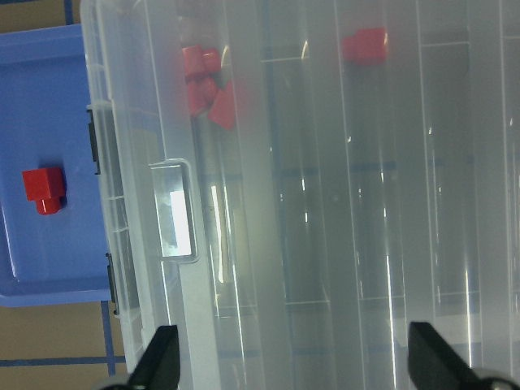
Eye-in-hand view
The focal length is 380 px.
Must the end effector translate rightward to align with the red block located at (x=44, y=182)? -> no
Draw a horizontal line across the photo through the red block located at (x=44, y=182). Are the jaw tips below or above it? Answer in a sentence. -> In the photo, the jaw tips are below the red block located at (x=44, y=182).
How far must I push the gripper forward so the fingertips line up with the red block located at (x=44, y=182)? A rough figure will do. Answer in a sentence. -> The forward offset of the red block located at (x=44, y=182) from the gripper's fingertips along the tool axis is 12 inches.
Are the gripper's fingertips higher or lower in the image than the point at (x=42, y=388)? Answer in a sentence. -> The gripper's fingertips are higher in the image.
